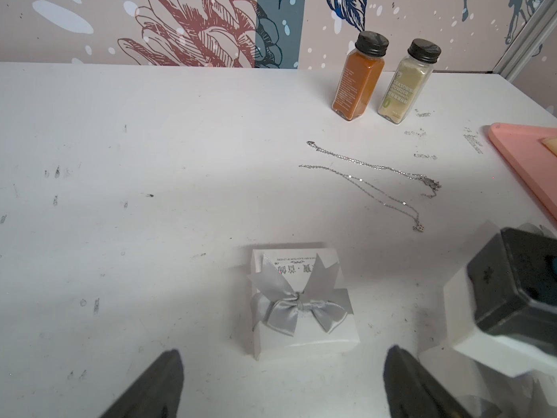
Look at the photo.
Prompt: Which has the lower depth value, the lift-off lid at (300,307) or the spot at (280,125)?
[A] the spot at (280,125) [B] the lift-off lid at (300,307)
Response: [B] the lift-off lid at (300,307)

Prompt: How far off is the spot at (108,311) from whoever took this picture?
[A] 18.3 inches [B] 8.4 inches [C] 87.3 inches [D] 39.9 inches
Response: [B] 8.4 inches

Prompt: Work out how far the spot at (60,395) is from the camera's viewpoint.
[A] 7.0 inches [B] 13.9 inches [C] 27.4 inches
Response: [A] 7.0 inches

Prompt: Depth estimate for the spot at (226,145), please.
[A] 13.7 inches [B] 28.0 inches [C] 57.2 inches
Response: [A] 13.7 inches

Prompt: What distance separates the spot at (108,311) from the lift-off lid at (300,307)?
[A] 6.0 inches [B] 11.8 inches
Response: [A] 6.0 inches

Prompt: Who's farther from the camera here, the spot at (366,369) or the spot at (534,107)?
[A] the spot at (534,107) [B] the spot at (366,369)
Response: [A] the spot at (534,107)

